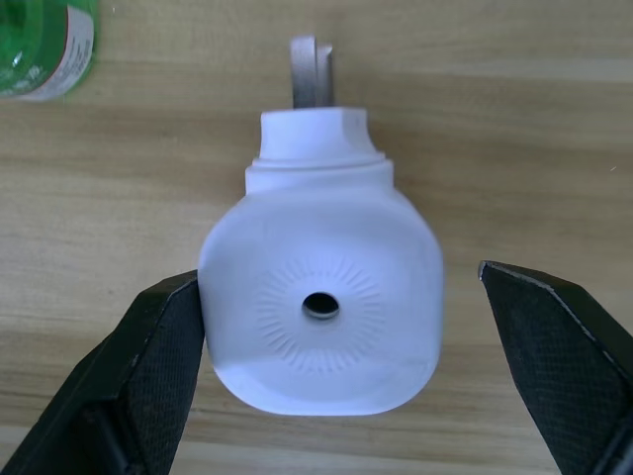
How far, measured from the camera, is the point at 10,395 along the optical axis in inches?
5.90

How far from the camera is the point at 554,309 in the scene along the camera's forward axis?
0.071 metres

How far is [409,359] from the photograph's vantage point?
8.9 centimetres

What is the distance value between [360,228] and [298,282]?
0.018 metres

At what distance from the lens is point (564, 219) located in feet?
0.404

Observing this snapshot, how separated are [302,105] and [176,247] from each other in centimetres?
6.4

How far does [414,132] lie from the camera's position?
0.390 feet

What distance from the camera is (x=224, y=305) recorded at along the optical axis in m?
0.087

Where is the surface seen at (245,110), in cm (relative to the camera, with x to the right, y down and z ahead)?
(-2.2, -3.8, 11.8)

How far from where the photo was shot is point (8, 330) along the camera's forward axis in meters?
0.141

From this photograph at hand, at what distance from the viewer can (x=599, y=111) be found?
0.116 metres

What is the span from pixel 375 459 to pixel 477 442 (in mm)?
40

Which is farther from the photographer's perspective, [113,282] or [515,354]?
[113,282]

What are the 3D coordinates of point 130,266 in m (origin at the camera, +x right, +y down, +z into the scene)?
(-0.064, 0.011, 0.131)

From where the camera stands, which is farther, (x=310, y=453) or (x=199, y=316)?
(x=310, y=453)

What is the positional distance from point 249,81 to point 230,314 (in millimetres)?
71

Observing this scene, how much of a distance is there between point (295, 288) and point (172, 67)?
0.081 metres

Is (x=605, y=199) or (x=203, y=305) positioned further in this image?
(x=605, y=199)

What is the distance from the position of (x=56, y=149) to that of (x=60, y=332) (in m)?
0.067

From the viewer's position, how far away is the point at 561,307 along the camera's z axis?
0.227 feet

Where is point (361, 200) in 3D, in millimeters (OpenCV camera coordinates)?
(10, -7, 84)
